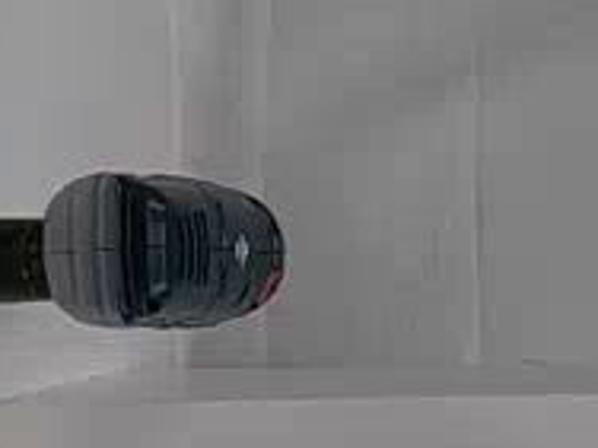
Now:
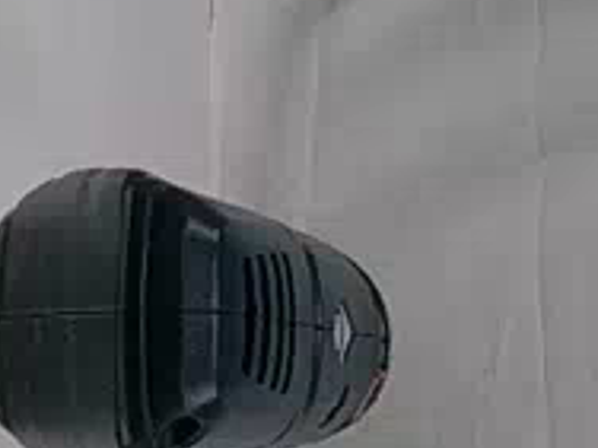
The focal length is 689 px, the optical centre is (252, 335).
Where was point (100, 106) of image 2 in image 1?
[67, 46]
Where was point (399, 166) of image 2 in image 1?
[347, 77]
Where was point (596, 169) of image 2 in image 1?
[528, 76]
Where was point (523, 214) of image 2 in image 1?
[461, 121]
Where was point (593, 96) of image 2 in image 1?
[527, 4]
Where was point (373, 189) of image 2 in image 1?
[323, 100]
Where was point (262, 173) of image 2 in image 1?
[219, 87]
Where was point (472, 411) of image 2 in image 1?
[413, 303]
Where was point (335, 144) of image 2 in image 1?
[287, 57]
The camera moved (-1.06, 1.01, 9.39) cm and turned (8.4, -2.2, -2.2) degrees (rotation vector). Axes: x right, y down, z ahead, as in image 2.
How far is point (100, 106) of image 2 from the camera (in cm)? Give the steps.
In image 1: (67, 46)
Lens distortion: small
With the camera's turn undone = (67, 46) rotated by (-8.4, 2.2, 2.2) degrees = (112, 155)
Disparity in y = 155 − 106 = 49 px
Pixels from centre = 155 − 335 = -180 px
Depth = (focal length × move down − pixels from centre × move ahead) / disparity = (689 × 1.01 − (-180) × 9.39) / 49 = (695.89 − (-1690.2)) / 49 = 2386.09 / 49 = 48.7 cm
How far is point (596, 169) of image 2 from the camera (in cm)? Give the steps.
In image 1: (528, 76)
Lens distortion: small
With the camera's turn undone = (528, 76) rotated by (-8.4, 2.2, 2.2) degrees = (555, 194)
Disparity in x = 555 − 596 = -41 px
Pixels from centre = 555 − 252 = 303 px
Depth = (focal length × move right − pixels from centre × move ahead) / disparity = (689 × (-1.06) − 303 × 9.39) / (-41) = (-730.34 − 2845.17) / (-41) = -3575.51 / (-41) = 87.2 cm
